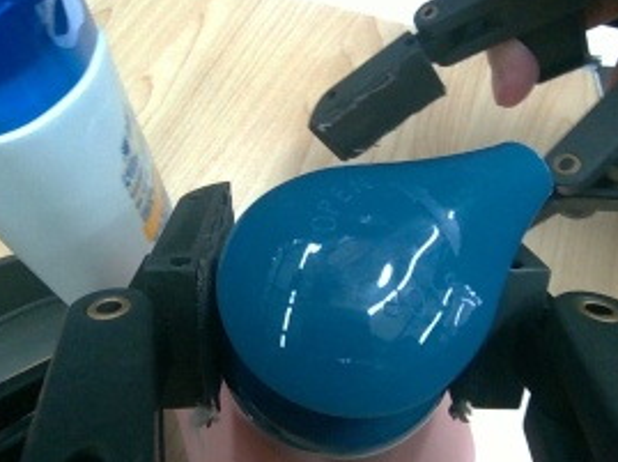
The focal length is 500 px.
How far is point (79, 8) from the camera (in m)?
0.088
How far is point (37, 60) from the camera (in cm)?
7.7
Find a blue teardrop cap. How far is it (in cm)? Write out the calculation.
Pixel: (371, 249)
Edges: (222, 314), (507, 276)
Span in the image = sqrt((507 - 222)^2 + (314 - 276)^2) = 288 px
Actual span: about 4.2 cm
Depth = focal length * actual span / span in the image = 500 * 4.2 / 288 = 7.3 cm
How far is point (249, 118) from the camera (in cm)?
27.5
